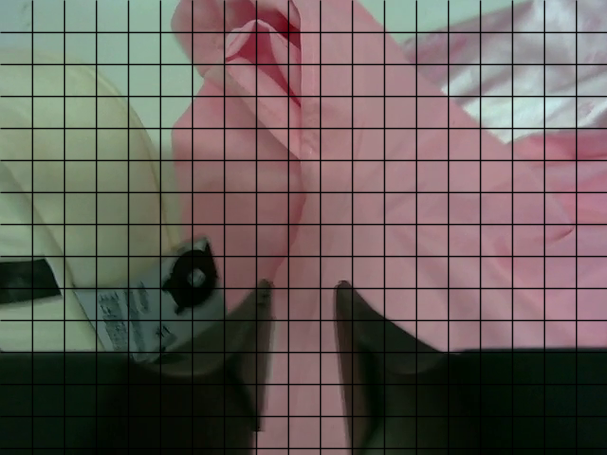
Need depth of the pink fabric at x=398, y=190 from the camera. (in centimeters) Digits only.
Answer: 27.2
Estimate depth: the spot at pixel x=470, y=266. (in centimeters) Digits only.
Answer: 28.1
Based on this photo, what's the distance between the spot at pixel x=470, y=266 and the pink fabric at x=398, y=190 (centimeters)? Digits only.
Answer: 8.1
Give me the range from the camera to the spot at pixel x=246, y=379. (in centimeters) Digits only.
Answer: 7.8
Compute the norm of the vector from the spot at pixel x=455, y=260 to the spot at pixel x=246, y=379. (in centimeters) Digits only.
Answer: 23.7
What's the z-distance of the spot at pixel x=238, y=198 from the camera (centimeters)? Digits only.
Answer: 27.3
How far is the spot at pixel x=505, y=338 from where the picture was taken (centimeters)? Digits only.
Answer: 28.0
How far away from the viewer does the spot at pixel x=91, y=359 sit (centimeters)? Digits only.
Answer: 3.4
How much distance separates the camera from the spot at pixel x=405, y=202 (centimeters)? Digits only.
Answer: 27.5
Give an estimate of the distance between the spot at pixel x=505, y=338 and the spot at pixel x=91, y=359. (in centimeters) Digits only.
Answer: 30.7
